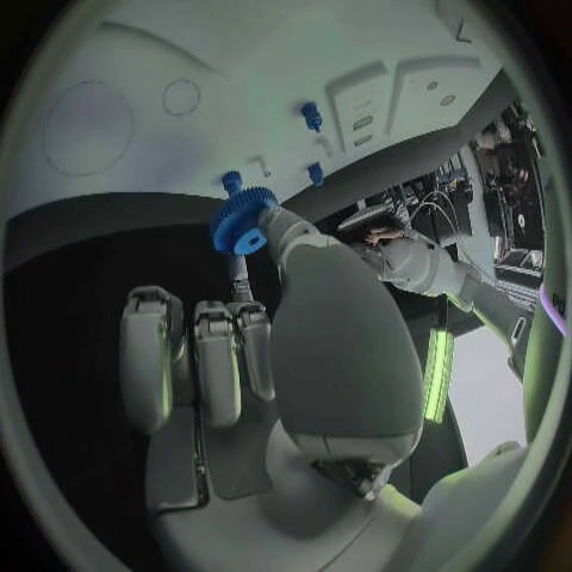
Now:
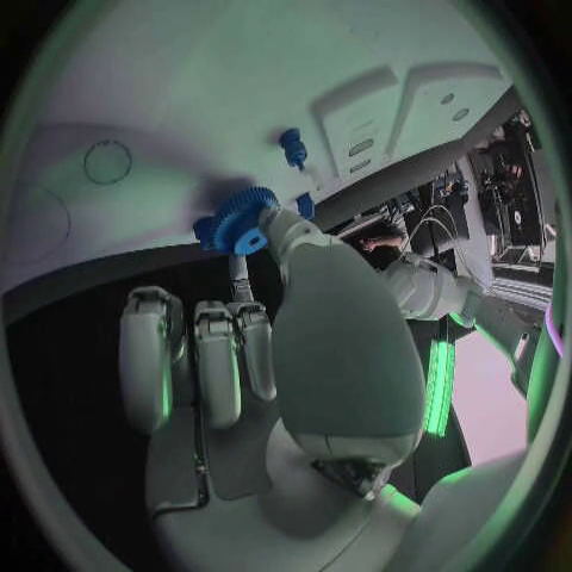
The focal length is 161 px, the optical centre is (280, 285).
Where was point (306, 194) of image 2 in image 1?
[317, 164]
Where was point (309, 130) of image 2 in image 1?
[323, 103]
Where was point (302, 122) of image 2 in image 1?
[317, 97]
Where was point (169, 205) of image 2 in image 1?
[210, 150]
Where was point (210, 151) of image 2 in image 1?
[251, 109]
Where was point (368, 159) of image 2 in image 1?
[370, 134]
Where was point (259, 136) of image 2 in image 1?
[287, 104]
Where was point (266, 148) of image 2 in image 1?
[290, 116]
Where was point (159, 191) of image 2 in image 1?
[206, 134]
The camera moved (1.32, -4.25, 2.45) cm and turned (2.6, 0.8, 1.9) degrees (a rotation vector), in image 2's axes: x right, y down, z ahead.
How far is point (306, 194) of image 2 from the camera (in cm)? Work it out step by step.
In image 1: (317, 164)
Lens distortion: too large to triangulate
Depth by eye ≈ 19.1 cm
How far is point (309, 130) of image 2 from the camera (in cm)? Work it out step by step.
In image 1: (323, 103)
Lens distortion: too large to triangulate
Depth by eye ≈ 8.9 cm
